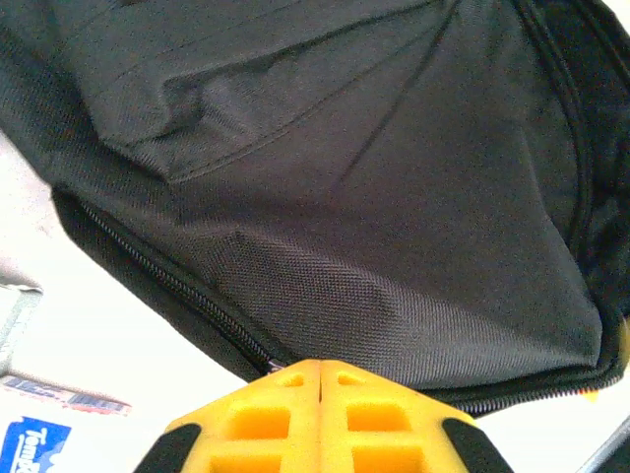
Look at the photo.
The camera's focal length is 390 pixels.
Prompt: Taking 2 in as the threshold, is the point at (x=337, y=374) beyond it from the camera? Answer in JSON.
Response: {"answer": true}

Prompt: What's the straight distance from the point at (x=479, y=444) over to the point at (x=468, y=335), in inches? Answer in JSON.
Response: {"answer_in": 5.2}

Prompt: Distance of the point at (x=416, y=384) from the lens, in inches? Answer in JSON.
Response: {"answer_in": 6.8}

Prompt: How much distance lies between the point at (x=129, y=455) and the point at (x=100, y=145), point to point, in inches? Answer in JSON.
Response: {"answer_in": 7.1}

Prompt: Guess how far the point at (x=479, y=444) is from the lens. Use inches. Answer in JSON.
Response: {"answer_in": 2.3}

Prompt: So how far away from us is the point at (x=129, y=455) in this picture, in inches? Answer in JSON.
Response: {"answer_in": 9.0}

